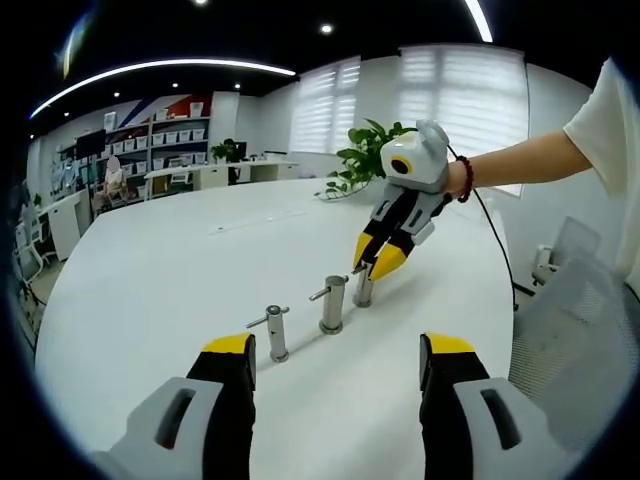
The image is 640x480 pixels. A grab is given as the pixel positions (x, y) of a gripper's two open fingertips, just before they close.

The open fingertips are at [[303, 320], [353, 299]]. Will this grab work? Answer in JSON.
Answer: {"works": true}

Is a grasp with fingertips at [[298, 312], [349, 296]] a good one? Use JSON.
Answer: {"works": true}

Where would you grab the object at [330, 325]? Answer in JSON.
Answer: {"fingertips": [[322, 286], [344, 325]]}

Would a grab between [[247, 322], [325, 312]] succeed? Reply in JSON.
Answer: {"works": false, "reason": "slips"}

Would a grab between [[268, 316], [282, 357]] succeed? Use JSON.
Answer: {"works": true}

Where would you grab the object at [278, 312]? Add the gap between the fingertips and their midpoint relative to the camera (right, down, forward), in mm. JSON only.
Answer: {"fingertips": [[263, 313], [276, 364]], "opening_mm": 61, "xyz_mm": [-56, 80, 164]}

